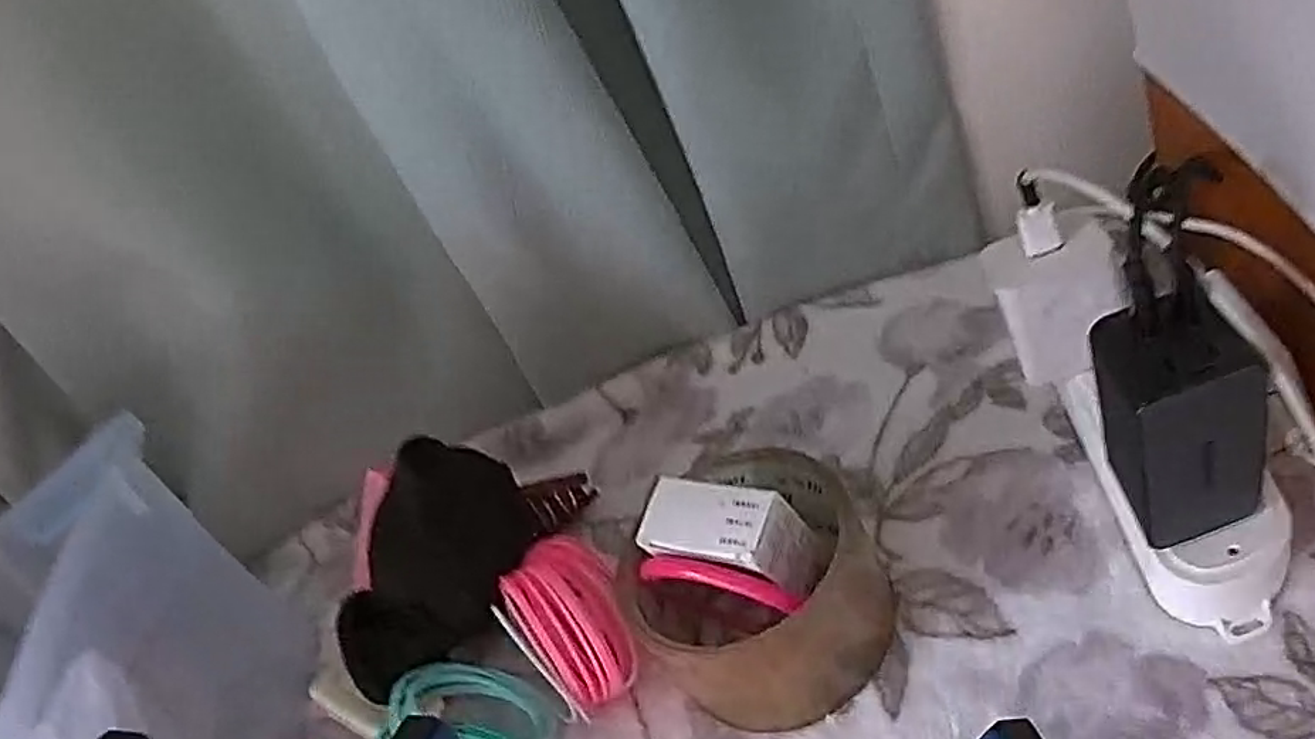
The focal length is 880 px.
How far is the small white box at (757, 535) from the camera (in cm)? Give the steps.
Physical span ≈ 5.9 cm
Opposite edges: (647, 505), (822, 554)
Apparent span = sqrt((822 - 647)^2 + (554 - 505)^2) = 182 px
Depth = focal length * physical span / apparent span = 880 * 5.9 / 182 = 28.5 cm
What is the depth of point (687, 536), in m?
0.276
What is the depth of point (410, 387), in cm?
44.9
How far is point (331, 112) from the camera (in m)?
0.334
